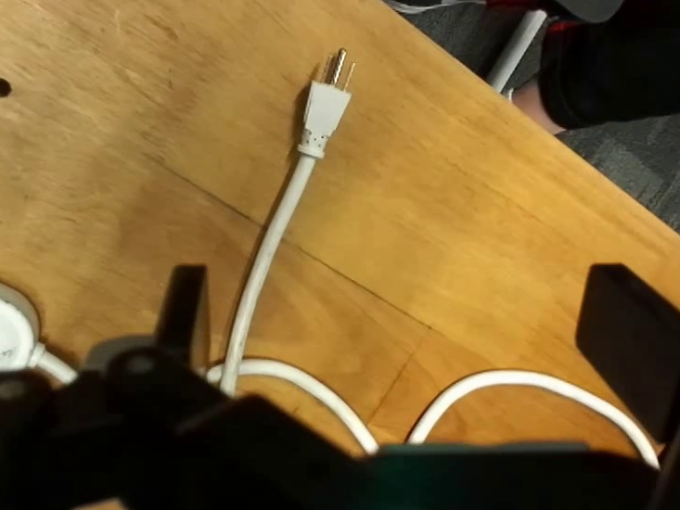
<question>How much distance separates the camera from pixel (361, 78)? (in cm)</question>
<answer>40.0 centimetres</answer>
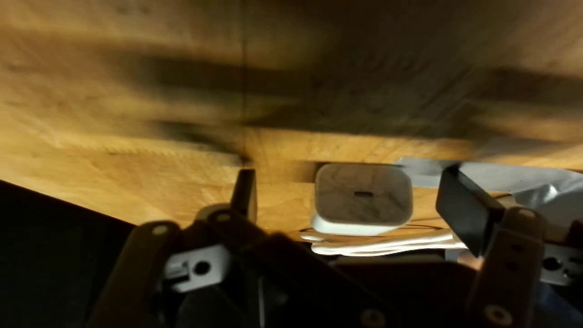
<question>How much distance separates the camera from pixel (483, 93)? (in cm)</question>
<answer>8.4 centimetres</answer>
